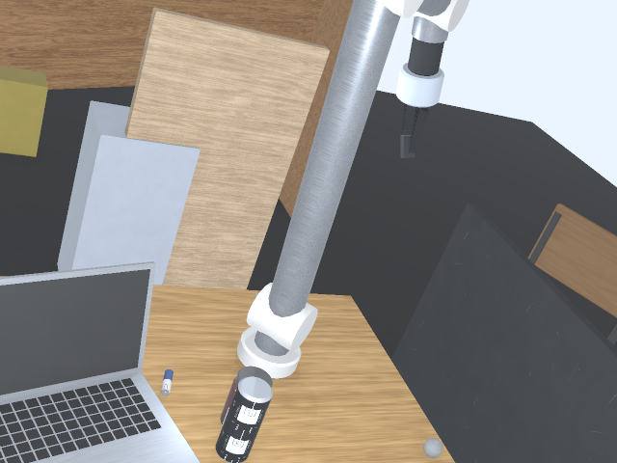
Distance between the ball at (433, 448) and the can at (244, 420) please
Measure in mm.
368
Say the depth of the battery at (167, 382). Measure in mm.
1222
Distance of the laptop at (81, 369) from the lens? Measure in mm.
1152
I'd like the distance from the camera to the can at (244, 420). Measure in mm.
1093
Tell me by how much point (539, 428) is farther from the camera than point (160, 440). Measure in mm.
289
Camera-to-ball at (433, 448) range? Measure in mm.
1278
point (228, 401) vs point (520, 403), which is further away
point (520, 403)
